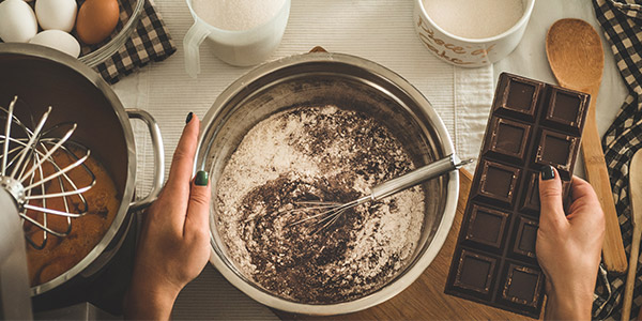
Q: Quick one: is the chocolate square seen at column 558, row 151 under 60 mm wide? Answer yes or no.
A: Yes
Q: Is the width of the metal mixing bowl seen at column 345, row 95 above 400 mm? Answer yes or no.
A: No
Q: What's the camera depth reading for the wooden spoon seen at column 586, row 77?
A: 801 mm
